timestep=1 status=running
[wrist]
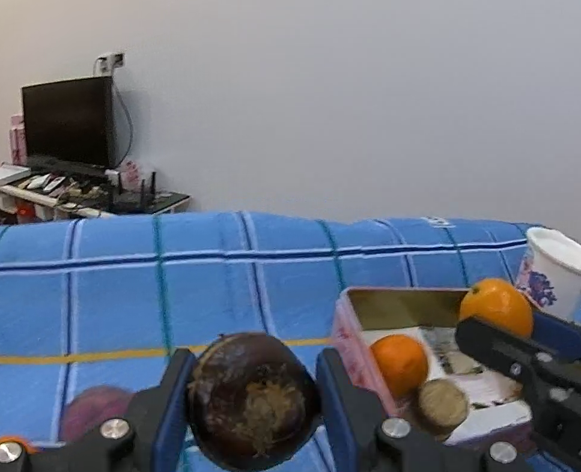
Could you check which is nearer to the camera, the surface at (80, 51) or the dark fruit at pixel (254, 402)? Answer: The dark fruit at pixel (254, 402).
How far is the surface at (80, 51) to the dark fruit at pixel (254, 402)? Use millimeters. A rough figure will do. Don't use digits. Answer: Two thousand seventy-four millimetres.
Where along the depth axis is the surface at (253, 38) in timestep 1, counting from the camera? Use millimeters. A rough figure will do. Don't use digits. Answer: One thousand two hundred fifty-two millimetres.
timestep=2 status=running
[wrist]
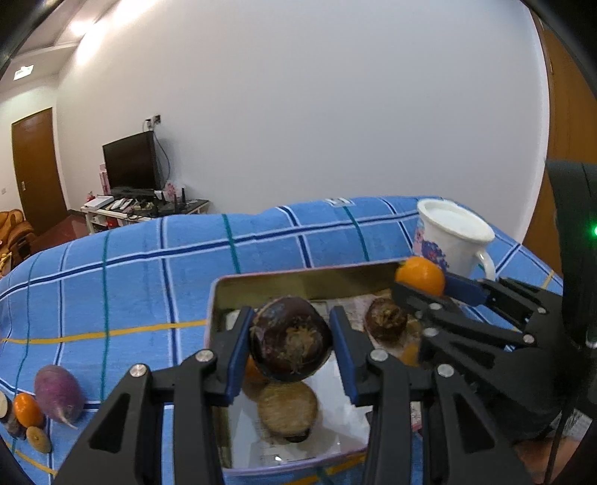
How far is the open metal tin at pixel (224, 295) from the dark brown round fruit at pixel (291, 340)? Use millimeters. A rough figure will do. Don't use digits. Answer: One hundred thirteen millimetres.
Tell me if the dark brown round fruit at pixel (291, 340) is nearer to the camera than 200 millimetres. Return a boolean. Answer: True
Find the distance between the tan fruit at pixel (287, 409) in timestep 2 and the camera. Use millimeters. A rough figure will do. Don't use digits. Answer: One hundred seven millimetres.
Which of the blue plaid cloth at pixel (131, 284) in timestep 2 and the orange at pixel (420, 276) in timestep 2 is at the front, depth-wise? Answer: The orange.
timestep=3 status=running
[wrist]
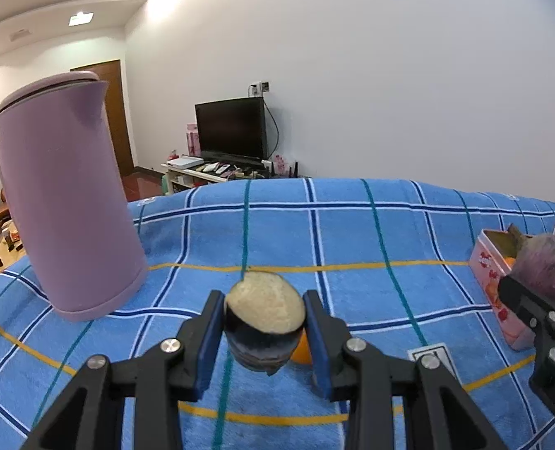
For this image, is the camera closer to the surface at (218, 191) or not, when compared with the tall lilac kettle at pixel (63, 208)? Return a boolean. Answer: False
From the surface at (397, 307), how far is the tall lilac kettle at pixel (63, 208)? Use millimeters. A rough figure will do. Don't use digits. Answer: Three hundred nine millimetres.
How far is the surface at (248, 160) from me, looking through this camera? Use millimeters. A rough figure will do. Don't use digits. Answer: One thousand seven hundred fifty millimetres.
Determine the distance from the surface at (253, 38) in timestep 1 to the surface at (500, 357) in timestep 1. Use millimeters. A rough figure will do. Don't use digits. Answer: One thousand three hundred ninety-eight millimetres.
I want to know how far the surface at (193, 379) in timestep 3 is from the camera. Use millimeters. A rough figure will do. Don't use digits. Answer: Sixty-two millimetres.
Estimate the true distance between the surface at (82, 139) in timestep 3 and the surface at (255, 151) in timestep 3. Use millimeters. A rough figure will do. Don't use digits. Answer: One thousand six hundred nine millimetres.
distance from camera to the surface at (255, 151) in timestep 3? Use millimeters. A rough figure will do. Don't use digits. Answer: One thousand seven hundred three millimetres.
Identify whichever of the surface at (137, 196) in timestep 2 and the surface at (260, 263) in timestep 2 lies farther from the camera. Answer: The surface at (137, 196) in timestep 2.
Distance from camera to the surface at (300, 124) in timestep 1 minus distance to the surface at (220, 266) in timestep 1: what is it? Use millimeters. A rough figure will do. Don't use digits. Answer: One thousand eleven millimetres.
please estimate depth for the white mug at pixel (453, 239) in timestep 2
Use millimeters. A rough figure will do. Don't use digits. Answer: One hundred seventy-seven millimetres.
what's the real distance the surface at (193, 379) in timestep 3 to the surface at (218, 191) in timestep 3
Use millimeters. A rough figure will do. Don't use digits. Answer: Two hundred seventy-nine millimetres.
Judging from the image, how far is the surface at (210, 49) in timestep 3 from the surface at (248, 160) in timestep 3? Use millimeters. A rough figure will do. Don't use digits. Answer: One thousand one hundred forty-six millimetres.
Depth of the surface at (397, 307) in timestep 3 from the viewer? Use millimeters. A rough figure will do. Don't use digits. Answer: Two hundred seven millimetres.
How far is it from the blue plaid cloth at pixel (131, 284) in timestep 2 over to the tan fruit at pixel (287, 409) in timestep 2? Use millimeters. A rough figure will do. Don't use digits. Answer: One hundred ninety-nine millimetres.
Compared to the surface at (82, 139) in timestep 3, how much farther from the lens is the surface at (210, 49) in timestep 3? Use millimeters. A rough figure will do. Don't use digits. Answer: One thousand six hundred twenty-three millimetres.
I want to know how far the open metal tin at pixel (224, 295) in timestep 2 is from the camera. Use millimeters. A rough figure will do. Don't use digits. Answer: One hundred ninety-two millimetres.
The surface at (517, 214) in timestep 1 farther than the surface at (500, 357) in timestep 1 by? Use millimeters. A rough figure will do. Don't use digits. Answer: One thousand millimetres.
